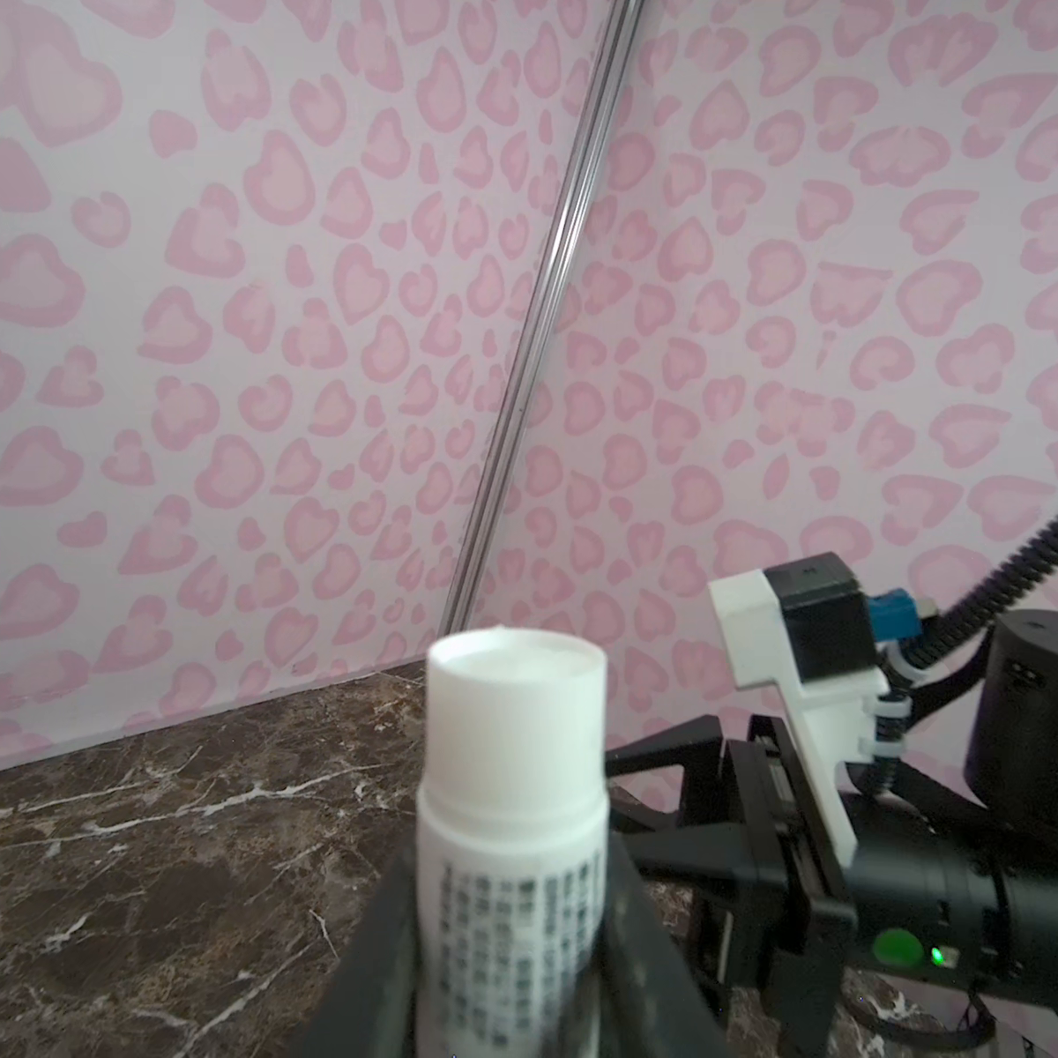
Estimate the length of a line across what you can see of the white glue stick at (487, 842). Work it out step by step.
Actual span ≈ 2.3 cm
Edge pixels: (416, 842), (606, 842)
Apparent span = 606 − 416 = 190 px
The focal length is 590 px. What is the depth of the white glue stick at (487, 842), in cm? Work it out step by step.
Depth = focal length × actual span ÷ apparent span = 590 × 2.3 ÷ 190 = 7.1 cm
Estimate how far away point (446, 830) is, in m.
0.070
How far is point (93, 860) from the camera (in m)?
0.444
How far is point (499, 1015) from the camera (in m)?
0.069
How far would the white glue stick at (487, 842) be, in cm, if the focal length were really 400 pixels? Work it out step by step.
Depth = focal length × actual span ÷ apparent span = 400 × 2.3 ÷ 190 = 4.8 cm
